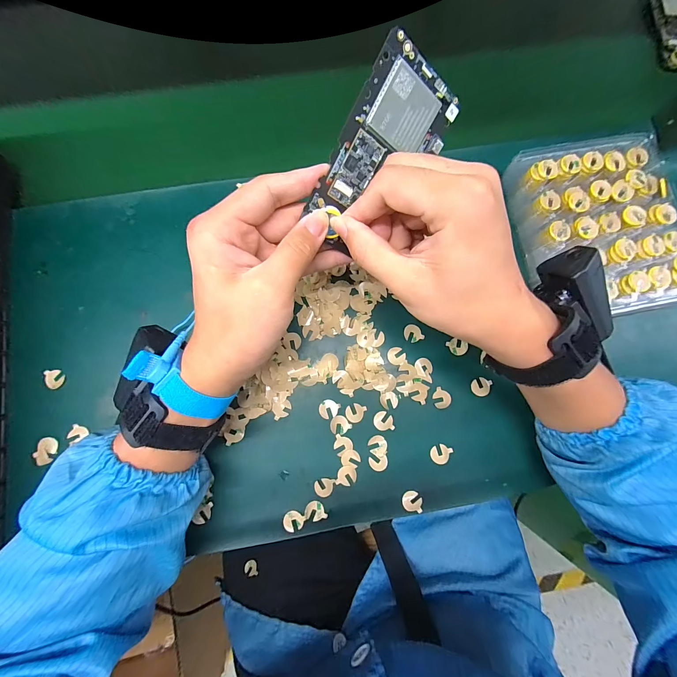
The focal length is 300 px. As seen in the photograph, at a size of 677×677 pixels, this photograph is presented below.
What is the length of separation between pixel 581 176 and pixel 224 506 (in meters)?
0.460

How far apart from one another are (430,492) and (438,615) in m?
0.187

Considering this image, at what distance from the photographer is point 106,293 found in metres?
0.303

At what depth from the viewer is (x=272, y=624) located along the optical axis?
38.0cm

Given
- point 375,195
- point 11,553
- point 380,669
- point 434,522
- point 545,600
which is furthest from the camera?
point 545,600

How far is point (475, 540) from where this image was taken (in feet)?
1.350

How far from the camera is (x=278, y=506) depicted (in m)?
0.273

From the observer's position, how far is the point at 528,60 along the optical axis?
1.499 ft

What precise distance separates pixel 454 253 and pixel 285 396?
0.646 feet

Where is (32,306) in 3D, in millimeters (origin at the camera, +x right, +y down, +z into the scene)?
(-301, -32, 296)

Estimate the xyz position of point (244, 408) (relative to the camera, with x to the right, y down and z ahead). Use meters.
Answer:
(-0.088, 0.066, 0.283)

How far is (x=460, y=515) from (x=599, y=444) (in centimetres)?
28.9

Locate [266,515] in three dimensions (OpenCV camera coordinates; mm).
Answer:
(-65, 161, 273)

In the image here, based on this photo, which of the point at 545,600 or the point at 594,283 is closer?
the point at 594,283

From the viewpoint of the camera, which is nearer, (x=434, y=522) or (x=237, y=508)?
(x=237, y=508)

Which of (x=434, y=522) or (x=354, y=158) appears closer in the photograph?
(x=354, y=158)

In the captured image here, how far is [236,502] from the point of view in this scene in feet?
0.903

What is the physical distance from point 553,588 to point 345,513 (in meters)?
1.141

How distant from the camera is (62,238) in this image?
30.7 centimetres

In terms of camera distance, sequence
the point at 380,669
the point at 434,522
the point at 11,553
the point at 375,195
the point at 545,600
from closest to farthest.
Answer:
the point at 375,195
the point at 11,553
the point at 380,669
the point at 434,522
the point at 545,600

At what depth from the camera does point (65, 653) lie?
0.196m

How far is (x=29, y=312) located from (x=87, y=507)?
22.6cm

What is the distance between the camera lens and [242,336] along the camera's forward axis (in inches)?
7.24
